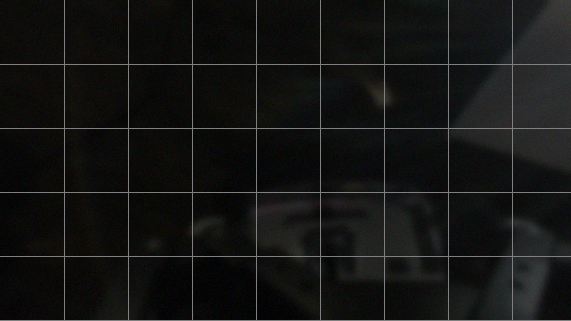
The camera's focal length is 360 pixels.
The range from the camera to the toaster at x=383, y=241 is 0.227 meters.
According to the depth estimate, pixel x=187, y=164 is 0.288 meters from the camera.
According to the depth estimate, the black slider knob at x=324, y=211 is 0.242 meters from the camera.
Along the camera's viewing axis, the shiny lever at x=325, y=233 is 0.235 meters out.
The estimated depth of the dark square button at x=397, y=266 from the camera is 0.219 meters.
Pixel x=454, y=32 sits 0.207 meters from the camera.
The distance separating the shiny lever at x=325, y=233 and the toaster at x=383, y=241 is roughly 0.037 meters.
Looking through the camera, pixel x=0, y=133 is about 0.269 meters away.
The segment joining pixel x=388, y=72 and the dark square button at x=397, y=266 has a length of 0.120 meters.
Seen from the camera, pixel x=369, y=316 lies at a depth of 0.073 meters.
